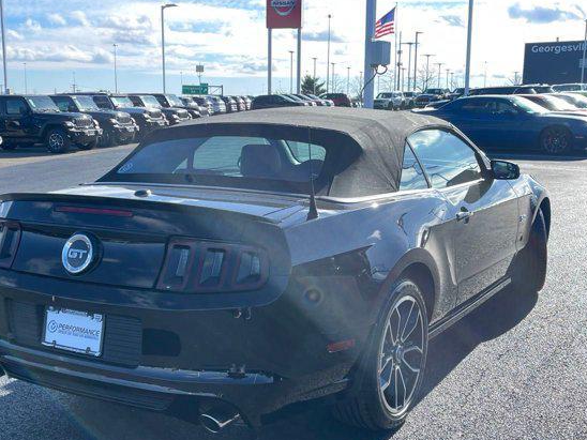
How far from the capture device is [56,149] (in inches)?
919

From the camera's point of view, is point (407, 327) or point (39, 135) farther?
point (39, 135)

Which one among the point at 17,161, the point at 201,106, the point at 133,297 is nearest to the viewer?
the point at 133,297

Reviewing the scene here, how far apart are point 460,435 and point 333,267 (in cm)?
113

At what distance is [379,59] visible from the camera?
1579 centimetres

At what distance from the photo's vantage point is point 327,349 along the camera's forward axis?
325 cm

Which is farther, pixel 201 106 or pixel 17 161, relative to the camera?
pixel 201 106

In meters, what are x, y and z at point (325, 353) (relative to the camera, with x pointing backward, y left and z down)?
(-3.25, -0.13, 0.56)

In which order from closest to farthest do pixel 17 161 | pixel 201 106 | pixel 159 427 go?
pixel 159 427 < pixel 17 161 < pixel 201 106

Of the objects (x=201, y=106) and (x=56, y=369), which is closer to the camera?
(x=56, y=369)

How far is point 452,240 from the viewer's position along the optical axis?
173 inches

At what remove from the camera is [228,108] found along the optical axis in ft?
156

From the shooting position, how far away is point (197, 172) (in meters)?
4.41

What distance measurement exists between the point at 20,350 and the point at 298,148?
1827 millimetres

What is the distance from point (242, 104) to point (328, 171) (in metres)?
47.7

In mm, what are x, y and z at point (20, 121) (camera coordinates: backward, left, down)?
(-23506, 8347, -3018)

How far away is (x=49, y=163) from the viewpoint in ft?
64.1

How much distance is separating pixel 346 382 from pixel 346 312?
334mm

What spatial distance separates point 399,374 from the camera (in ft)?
12.5

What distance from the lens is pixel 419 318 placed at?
3943 mm

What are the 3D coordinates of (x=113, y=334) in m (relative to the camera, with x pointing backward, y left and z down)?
(-3.18, 0.75, 0.48)

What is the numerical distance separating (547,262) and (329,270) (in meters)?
4.82

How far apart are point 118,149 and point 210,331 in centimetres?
2373
